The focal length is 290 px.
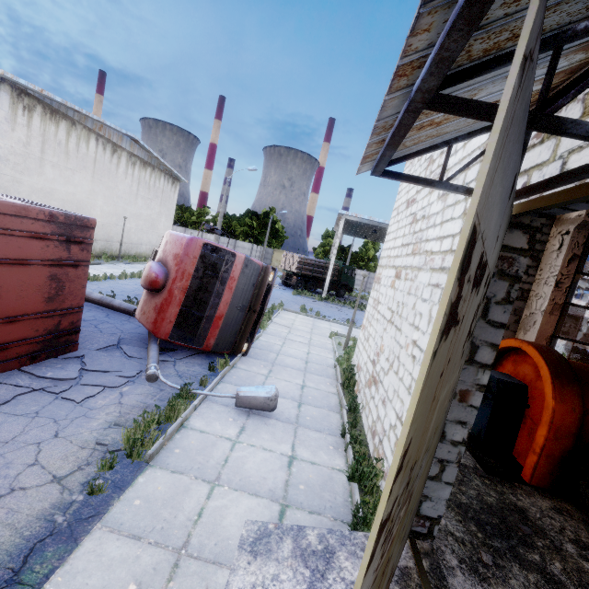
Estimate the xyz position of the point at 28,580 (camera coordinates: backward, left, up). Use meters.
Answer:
(-2.64, 2.38, -2.56)

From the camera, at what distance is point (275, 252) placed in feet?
178

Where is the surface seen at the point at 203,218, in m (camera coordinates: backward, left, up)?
(-48.03, 14.78, 12.38)

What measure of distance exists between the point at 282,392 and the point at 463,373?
488 cm

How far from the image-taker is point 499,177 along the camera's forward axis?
111 centimetres

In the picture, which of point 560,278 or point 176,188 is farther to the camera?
point 176,188

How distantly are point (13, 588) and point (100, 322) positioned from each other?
7639 mm

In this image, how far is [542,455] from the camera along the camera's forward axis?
16.2 feet

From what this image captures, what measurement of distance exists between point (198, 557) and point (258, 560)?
0.64m

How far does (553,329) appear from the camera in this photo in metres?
8.33

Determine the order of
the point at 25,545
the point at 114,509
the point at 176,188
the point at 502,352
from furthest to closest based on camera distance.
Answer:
the point at 176,188
the point at 502,352
the point at 114,509
the point at 25,545

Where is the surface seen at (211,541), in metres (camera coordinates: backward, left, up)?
(-3.35, 0.95, -2.81)

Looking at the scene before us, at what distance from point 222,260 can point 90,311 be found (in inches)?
198

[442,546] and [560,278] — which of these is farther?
[560,278]

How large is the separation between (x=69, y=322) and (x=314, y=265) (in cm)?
2455

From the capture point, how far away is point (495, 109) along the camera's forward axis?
1752 mm

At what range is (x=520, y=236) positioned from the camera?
3.07 meters

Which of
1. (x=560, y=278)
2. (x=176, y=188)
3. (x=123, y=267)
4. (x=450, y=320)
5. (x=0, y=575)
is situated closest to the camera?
(x=450, y=320)

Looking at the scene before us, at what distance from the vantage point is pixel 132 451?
4195 millimetres

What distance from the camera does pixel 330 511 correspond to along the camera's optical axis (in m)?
4.14

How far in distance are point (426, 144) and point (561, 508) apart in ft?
19.9

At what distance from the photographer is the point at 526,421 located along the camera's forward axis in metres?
5.68

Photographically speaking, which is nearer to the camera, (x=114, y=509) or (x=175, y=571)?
(x=175, y=571)
